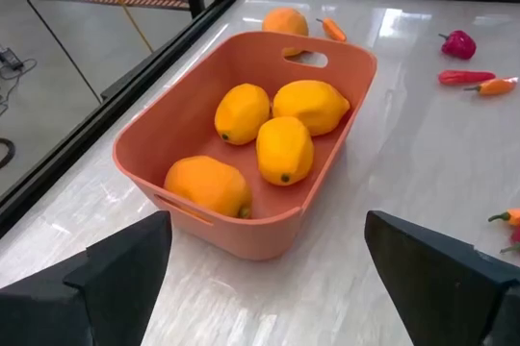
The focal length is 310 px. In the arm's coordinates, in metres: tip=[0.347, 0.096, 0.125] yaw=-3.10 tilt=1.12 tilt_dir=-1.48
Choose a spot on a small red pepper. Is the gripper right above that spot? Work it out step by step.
Small red pepper: pixel (452, 77)
Spot straight below the gripper: (278, 340)
Offset right in the picture: about 0.210 m
Offset up in the picture: about 0.247 m
Picture right, in the arm's axes = (cos(yaw), sin(yaw)) = (cos(-3.10), sin(-3.10)) = (-0.999, -0.042)
Picture up, in the arm's axes = (-sin(yaw), cos(yaw)) = (0.042, -0.999)
Move = offset right * picture right + offset up * picture up = 0.210 * (-0.999, -0.042) + 0.247 * (0.042, -0.999) = (-0.199, -0.256) m
Target = tip + move = (0.347, 0.096) + (-0.199, -0.256) = (0.148, -0.160) m
Length of the move = sqrt((-0.199)^2 + (-0.256)^2) = 0.324 m
Lined up (within 0.02 m)? 0.324 >= 0.02, so no
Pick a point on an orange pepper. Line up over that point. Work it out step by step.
Orange pepper: pixel (515, 215)
Spot straight below the gripper: (278, 340)
Offset right in the picture: about 0.178 m
Offset up in the picture: about 0.071 m
Picture right, in the arm's axes = (cos(yaw), sin(yaw)) = (cos(-3.10), sin(-3.10)) = (-0.999, -0.042)
Picture up, in the arm's axes = (-sin(yaw), cos(yaw)) = (0.042, -0.999)
Move = offset right * picture right + offset up * picture up = 0.178 * (-0.999, -0.042) + 0.071 * (0.042, -0.999) = (-0.175, -0.078) m
Target = tip + move = (0.347, 0.096) + (-0.175, -0.078) = (0.172, 0.018) m
Length of the move = sqrt((-0.175)^2 + (-0.078)^2) = 0.192 m
Lined up before the move (within 0.02 m)? 0.192 >= 0.02, so no
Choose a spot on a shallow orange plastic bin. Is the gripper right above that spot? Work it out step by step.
Shallow orange plastic bin: pixel (171, 134)
Spot straight below the gripper: (278, 340)
Offset right in the picture: about -0.079 m
Offset up in the picture: about 0.153 m
Picture right, in the arm's axes = (cos(yaw), sin(yaw)) = (cos(-3.10), sin(-3.10)) = (-0.999, -0.042)
Picture up, in the arm's axes = (-sin(yaw), cos(yaw)) = (0.042, -0.999)
Move = offset right * picture right + offset up * picture up = -0.079 * (-0.999, -0.042) + 0.153 * (0.042, -0.999) = (0.085, -0.150) m
Target = tip + move = (0.347, 0.096) + (0.085, -0.150) = (0.432, -0.054) m
Length of the move = sqrt(0.085^2 + (-0.150)^2) = 0.172 m
Lined up (within 0.02 m)? 0.172 >= 0.02, so no
